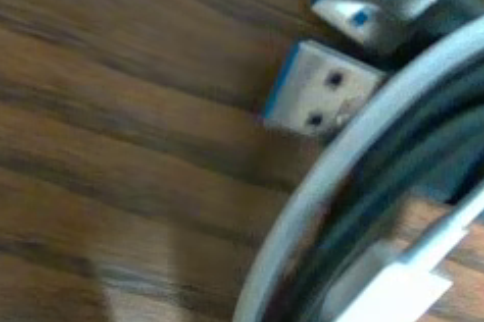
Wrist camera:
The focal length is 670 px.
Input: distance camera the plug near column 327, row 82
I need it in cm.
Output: approx. 9.6 cm
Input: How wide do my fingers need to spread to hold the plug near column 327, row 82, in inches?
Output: approx. 0.5 in
